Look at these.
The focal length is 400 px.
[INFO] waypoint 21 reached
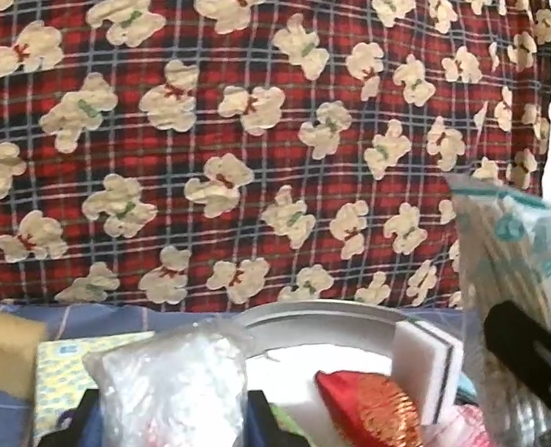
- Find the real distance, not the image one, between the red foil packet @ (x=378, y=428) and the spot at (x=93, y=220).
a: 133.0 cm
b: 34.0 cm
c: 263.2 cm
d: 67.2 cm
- b
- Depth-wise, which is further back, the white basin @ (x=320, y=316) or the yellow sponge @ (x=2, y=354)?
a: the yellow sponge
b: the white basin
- b
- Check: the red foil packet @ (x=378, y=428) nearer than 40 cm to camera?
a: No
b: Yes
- b
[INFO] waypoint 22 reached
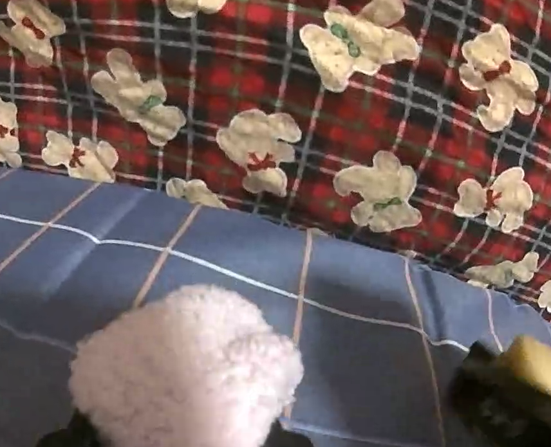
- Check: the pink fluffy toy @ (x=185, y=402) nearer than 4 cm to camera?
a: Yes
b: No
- b
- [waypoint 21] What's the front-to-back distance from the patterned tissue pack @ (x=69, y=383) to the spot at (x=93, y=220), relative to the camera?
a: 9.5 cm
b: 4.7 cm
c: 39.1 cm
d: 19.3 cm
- d
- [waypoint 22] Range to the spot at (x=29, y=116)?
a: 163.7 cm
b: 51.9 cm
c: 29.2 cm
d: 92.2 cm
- c
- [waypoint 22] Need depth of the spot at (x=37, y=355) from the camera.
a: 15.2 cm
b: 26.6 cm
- a
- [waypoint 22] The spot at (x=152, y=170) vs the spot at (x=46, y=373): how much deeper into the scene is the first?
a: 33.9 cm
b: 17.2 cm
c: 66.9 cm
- b
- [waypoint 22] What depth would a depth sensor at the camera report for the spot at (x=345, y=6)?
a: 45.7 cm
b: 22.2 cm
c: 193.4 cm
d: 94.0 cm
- b
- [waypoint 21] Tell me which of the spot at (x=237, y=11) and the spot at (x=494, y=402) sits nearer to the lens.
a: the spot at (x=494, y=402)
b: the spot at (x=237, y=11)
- a
